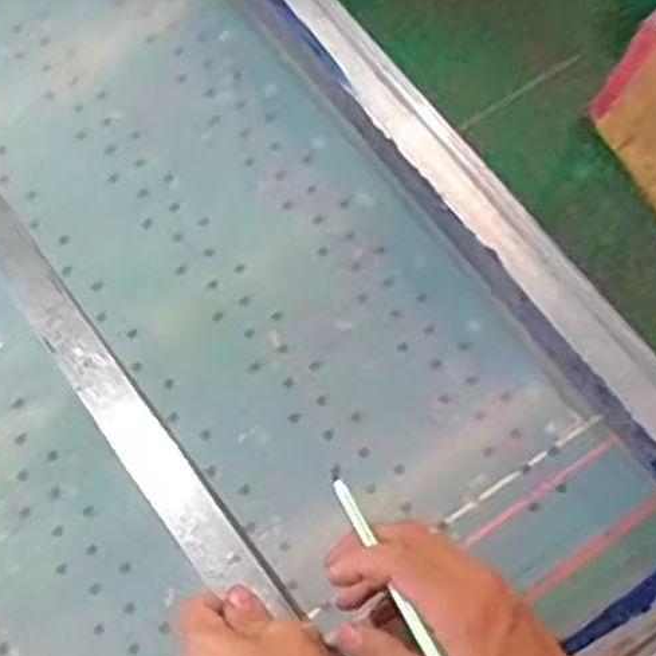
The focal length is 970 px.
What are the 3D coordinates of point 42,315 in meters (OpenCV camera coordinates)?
(-0.185, -0.007, 0.617)

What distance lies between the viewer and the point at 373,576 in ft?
1.551

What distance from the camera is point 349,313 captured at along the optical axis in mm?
644

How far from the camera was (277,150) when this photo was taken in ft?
2.274

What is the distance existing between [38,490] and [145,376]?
99 mm

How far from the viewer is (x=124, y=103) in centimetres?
69.7

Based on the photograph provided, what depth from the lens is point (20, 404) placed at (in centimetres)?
59.8

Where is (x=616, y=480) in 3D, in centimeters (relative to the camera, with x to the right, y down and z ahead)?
(17.1, 9.4, 60.1)

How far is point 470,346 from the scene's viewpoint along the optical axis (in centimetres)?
63.6

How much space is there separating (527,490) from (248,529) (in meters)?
0.171

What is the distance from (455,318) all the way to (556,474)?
0.117 m

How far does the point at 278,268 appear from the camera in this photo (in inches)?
25.81

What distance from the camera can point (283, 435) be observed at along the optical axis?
1.966ft

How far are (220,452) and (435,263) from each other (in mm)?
191

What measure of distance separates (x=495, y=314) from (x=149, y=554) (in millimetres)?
268

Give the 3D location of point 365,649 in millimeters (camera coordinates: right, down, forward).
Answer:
(19, 163, 480)

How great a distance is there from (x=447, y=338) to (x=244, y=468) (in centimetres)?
15.5

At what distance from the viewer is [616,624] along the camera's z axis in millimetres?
559
